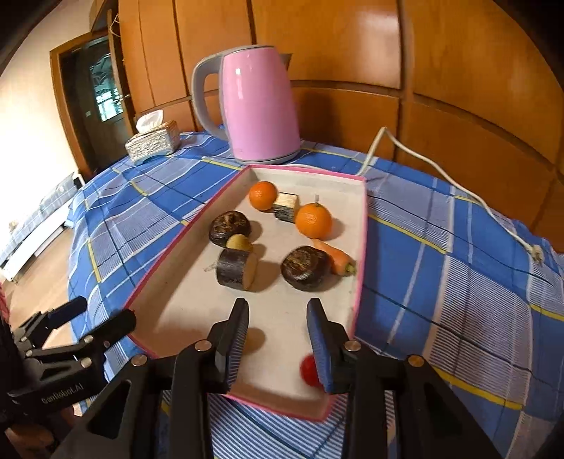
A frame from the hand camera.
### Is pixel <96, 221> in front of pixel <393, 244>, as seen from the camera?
no

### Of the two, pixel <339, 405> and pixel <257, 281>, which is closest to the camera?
pixel <339, 405>

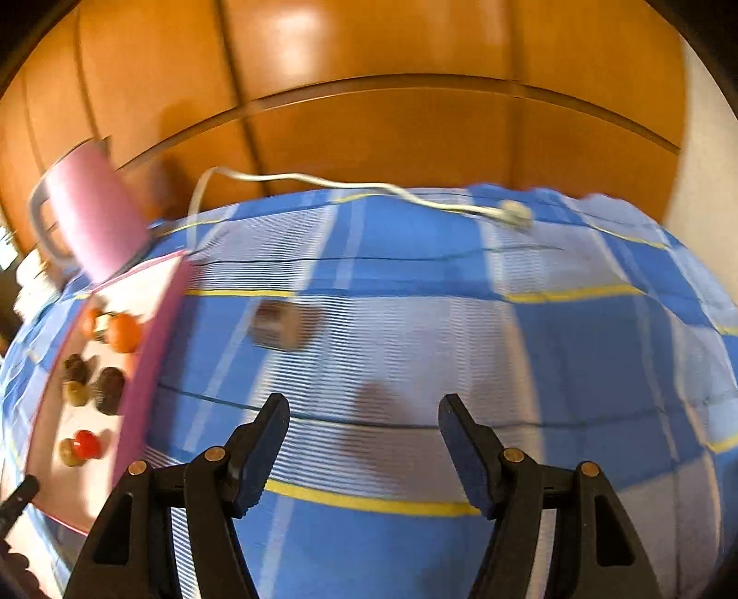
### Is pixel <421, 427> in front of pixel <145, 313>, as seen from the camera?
yes

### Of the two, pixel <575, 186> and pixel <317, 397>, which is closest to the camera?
pixel <317, 397>

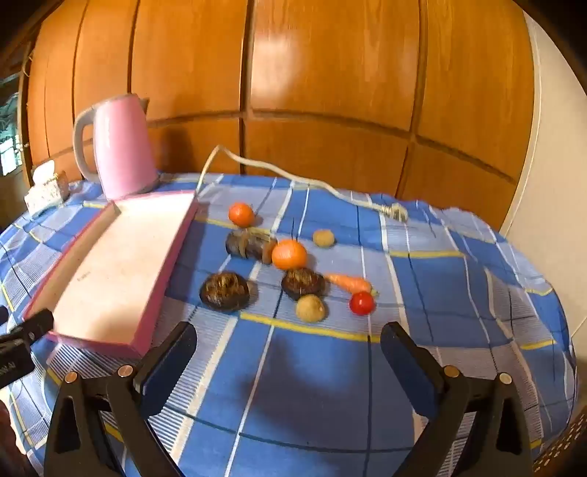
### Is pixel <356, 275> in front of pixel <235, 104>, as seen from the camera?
yes

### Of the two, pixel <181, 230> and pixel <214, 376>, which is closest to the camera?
pixel <214, 376>

